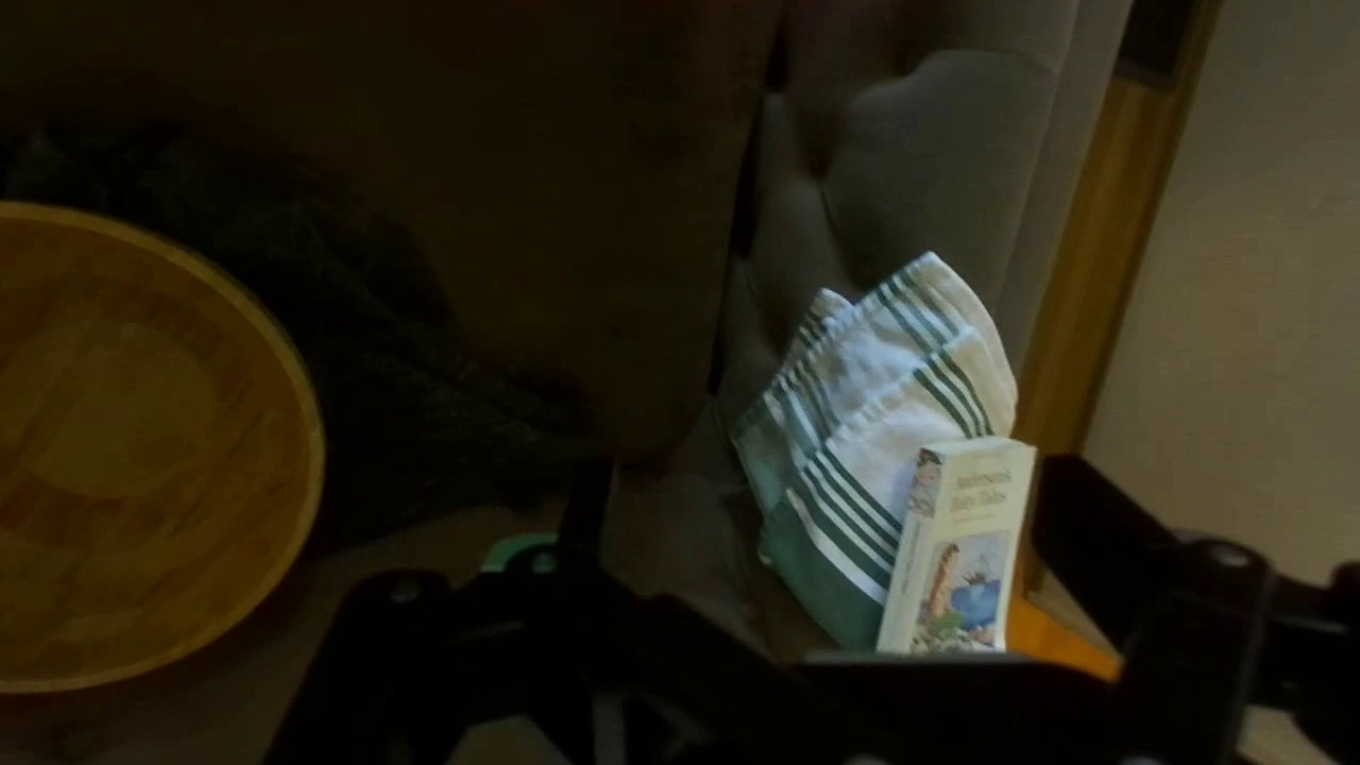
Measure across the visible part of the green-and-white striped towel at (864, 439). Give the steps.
Physical size ≈ 27.1 cm
Edge pixels: (779, 573), (964, 283)
Size in the image = √((964 − 779)² + (573 − 283)²) = 344 px
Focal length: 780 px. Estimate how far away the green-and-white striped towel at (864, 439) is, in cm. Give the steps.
Distance from the camera = focal length × physical size / size in the image = 780 × 27.1 / 344 = 61.4 cm
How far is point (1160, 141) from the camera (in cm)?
151.0
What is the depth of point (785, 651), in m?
0.665
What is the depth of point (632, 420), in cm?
81.2
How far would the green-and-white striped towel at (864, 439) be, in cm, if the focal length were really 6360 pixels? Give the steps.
Distance from the camera = focal length × physical size / size in the image = 6360 × 27.1 / 344 = 501.0 cm
